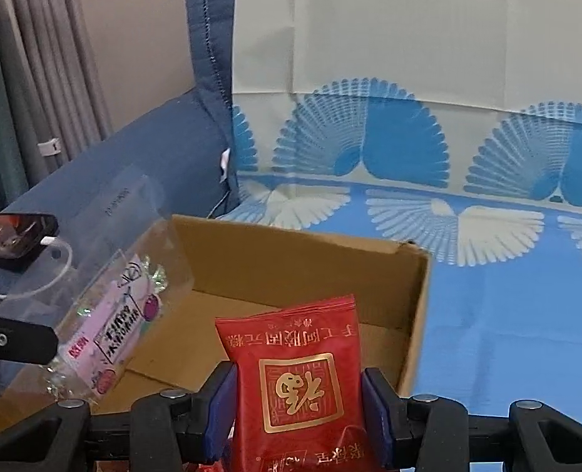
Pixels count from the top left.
- How far off is the red snack packet at <301, 397> from whoever took this picture?
- 4.8 in.
- Depth of the fan-patterned blue cover at <556, 379> from the viewer?
- About 15.5 in.
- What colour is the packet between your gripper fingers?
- Red
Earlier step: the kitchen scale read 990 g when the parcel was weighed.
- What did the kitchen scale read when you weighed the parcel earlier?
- 990 g
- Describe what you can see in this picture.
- A black gripper holds a shiny packet with a gold emblem in front of an open cardboard box, with a clear package at the left and blue and white fan-patterned fabric behind.
- Give the range difference of the spot at <204, 32> relative to the spot at <320, 448>.
- Approximately 21.9 in.
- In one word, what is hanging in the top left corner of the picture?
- Curtain
- If I drew a straight line from the spot at <285, 127> to the spot at <568, 306>, how long would it be?
- Somewhere around 18.2 in.
